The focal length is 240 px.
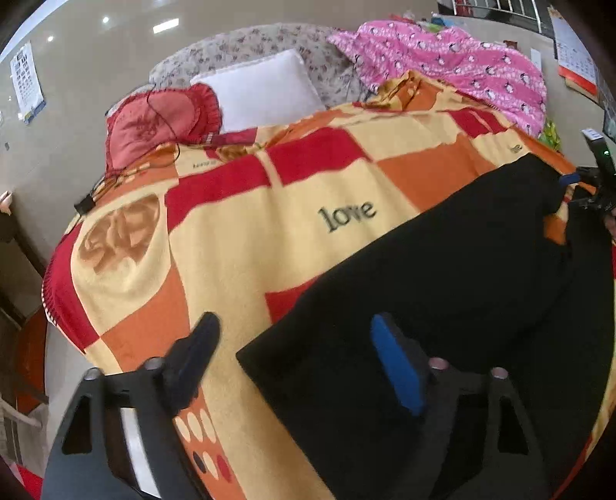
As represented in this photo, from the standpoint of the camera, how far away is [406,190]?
21.9 cm

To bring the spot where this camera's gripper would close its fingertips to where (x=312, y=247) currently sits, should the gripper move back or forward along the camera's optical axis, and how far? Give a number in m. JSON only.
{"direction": "forward", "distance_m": 0.056}

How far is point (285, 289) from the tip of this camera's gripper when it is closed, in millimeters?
34

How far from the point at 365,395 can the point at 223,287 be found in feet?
0.365

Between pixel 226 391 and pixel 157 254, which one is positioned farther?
pixel 157 254

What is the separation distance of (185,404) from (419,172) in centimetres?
28.4

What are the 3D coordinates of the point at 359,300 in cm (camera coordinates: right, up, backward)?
(3.9, -2.9, -13.7)

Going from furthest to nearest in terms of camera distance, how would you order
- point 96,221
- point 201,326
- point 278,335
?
point 96,221, point 278,335, point 201,326

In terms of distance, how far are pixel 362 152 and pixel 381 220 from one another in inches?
3.82

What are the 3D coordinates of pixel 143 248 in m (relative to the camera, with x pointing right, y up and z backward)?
(-0.209, 0.004, -0.277)

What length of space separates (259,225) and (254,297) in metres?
0.064

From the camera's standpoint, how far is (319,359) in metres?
0.118

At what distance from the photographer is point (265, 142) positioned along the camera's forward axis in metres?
0.582

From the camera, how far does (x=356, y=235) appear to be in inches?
7.51

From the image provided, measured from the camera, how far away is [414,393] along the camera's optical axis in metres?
0.061

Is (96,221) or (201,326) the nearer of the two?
(201,326)

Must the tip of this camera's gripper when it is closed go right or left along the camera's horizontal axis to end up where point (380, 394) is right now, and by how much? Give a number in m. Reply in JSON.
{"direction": "right", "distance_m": 0.044}

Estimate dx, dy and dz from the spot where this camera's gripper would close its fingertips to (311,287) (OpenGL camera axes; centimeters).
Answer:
(1.0, 1.2, -1.5)

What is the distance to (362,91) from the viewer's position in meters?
0.792

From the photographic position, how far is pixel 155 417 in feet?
0.150

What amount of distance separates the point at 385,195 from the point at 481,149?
26.3 centimetres

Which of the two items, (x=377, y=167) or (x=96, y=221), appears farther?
(x=96, y=221)

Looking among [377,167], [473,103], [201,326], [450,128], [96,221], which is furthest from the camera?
[473,103]

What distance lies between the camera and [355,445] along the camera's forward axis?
3.40 inches

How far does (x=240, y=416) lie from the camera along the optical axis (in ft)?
0.333

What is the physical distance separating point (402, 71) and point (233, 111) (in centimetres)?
87.0

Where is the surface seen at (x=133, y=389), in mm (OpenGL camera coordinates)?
(-54, -46, -54)
